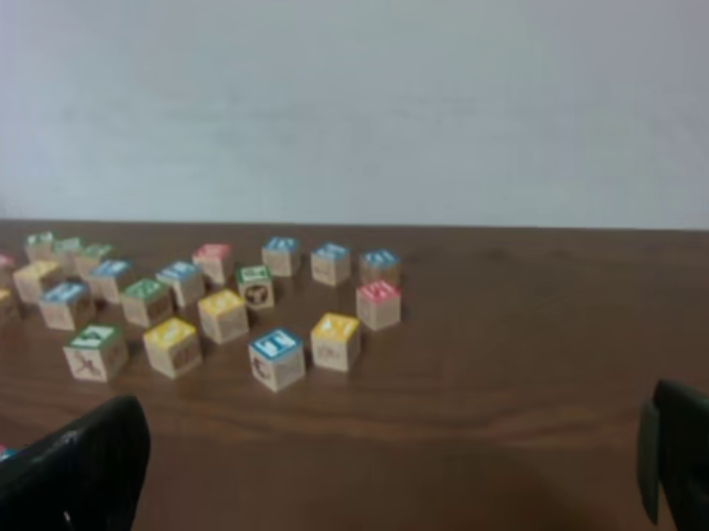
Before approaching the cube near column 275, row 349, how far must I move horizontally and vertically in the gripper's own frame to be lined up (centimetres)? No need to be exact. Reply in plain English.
The alignment correction needed for the cube near column 275, row 349 in the gripper frame is 8cm left and 14cm down.
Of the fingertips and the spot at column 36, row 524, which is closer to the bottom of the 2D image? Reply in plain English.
The spot at column 36, row 524 is nearer the bottom of the 2D image than the fingertips.
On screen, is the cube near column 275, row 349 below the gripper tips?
No.
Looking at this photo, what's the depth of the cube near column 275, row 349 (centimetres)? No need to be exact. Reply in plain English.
From the lens, the cube near column 275, row 349 is about 36cm away.
